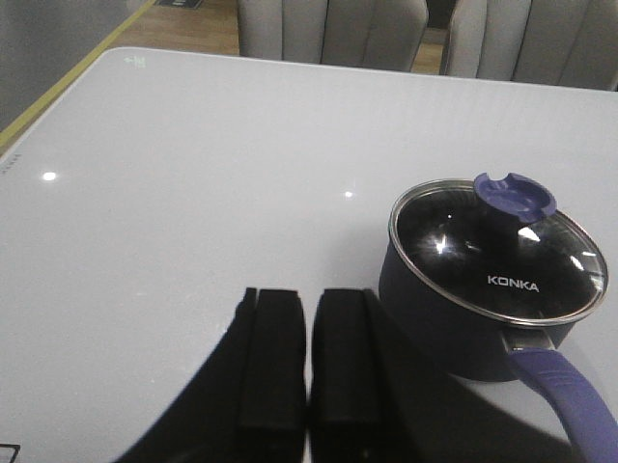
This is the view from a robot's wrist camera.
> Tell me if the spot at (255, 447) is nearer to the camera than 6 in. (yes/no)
Yes.
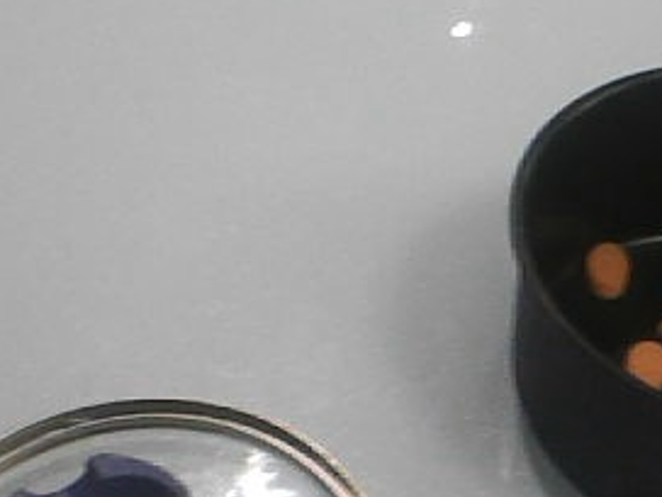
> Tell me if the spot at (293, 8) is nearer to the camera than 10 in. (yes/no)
No.
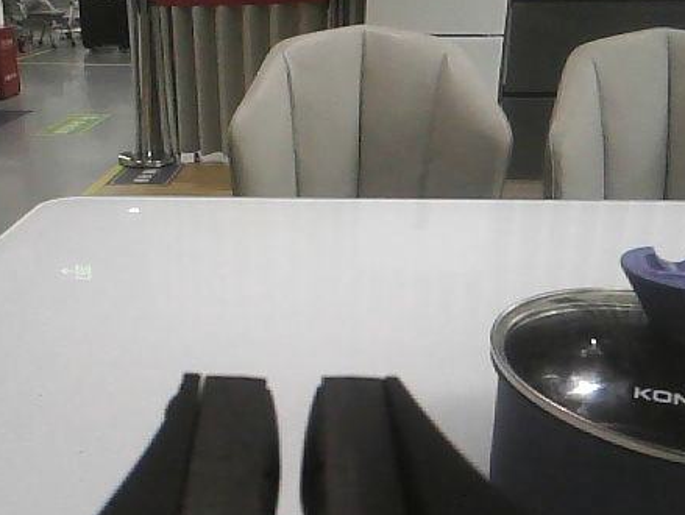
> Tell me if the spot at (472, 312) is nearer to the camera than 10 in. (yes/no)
No.
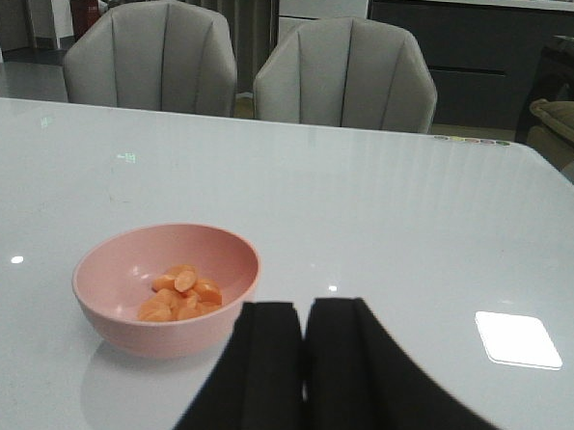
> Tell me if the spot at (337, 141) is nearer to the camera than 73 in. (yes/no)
Yes.
